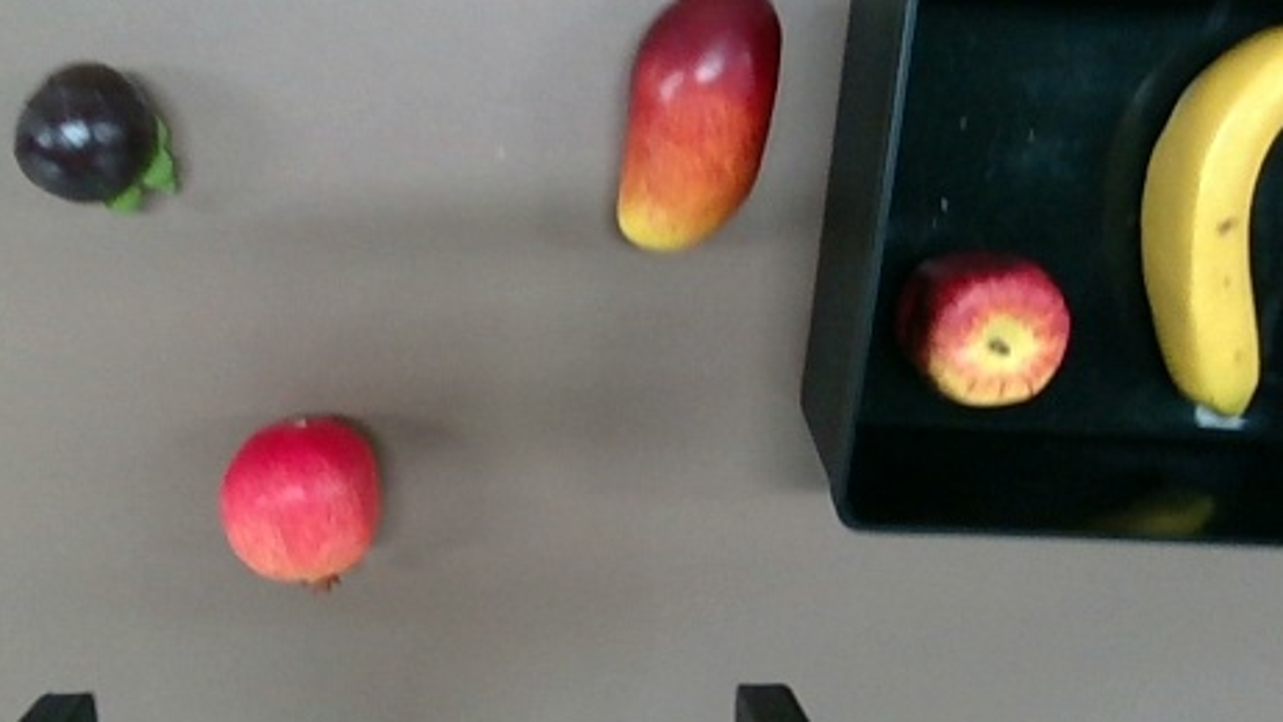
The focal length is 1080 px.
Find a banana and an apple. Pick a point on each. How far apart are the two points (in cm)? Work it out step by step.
Banana: at (1206, 212), depth ≈ 47.9 cm
Apple: at (987, 326), depth ≈ 46.8 cm
Gap across the image ≈ 11.6 cm
Depth gap = 47.9 - 46.8 = 1.1 cm
Distance = √(gap across the image² + depth gap²) = √(11.6² + 1.1²) = 11.7 cm
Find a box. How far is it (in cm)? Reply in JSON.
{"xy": [851, 267], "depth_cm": 45.8}
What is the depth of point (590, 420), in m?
0.55
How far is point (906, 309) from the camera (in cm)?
50.8
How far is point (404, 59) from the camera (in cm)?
49.9
